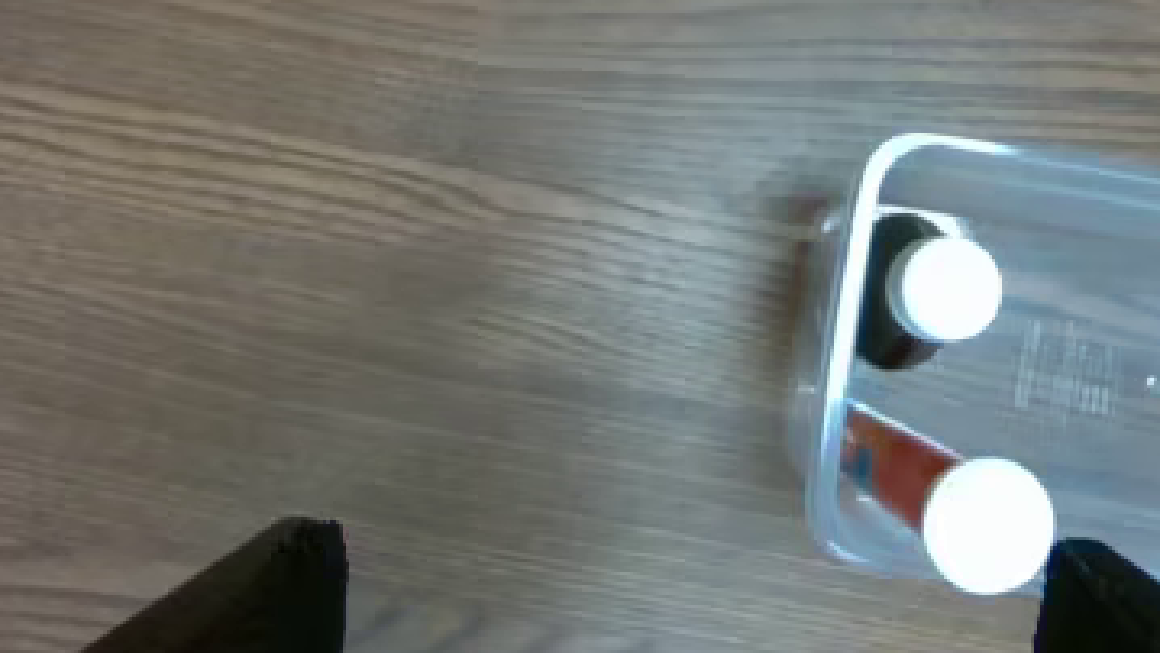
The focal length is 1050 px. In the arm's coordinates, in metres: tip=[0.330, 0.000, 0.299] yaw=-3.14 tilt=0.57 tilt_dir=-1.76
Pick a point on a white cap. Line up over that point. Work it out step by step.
White cap: pixel (990, 525)
Spot straight below the gripper: (587, 374)
Offset right in the image: about 0.098 m
Offset up in the image: about -0.029 m
Image right, in the arm's axes = (cos(yaw), sin(yaw)) = (cos(-3.14), sin(-3.14)) = (-1.000, -0.002)
Image up, in the arm's axes = (-sin(yaw), cos(yaw)) = (0.002, -1.000)
Move = offset right * image right + offset up * image up = 0.098 * (-1.000, -0.002) + (-0.029) * (0.002, -1.000) = (-0.098, 0.029) m
Goal = tip + move = (0.330, 0.000) + (-0.098, 0.029) = (0.232, 0.029) m
Length of the move = sqrt((-0.098)^2 + 0.029^2) = 0.102 m
Lined up to begin with (within 0.02 m)? 0.102 >= 0.02, so no
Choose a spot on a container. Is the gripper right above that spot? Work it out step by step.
Container: pixel (1113, 383)
Spot straight below the gripper: (587, 374)
Offset right in the image: about 0.209 m
Offset up in the image: about -0.003 m
Image right, in the arm's axes = (cos(yaw), sin(yaw)) = (cos(-3.14), sin(-3.14)) = (-1.000, -0.002)
Image up, in the arm's axes = (-sin(yaw), cos(yaw)) = (0.002, -1.000)
Move = offset right * image right + offset up * image up = 0.209 * (-1.000, -0.002) + (-0.003) * (0.002, -1.000) = (-0.209, 0.003) m
Goal = tip + move = (0.330, 0.000) + (-0.209, 0.003) = (0.121, 0.003) m
Length of the move = sqrt((-0.209)^2 + 0.003^2) = 0.209 m
Lined up (within 0.02 m)? 0.209 >= 0.02, so no
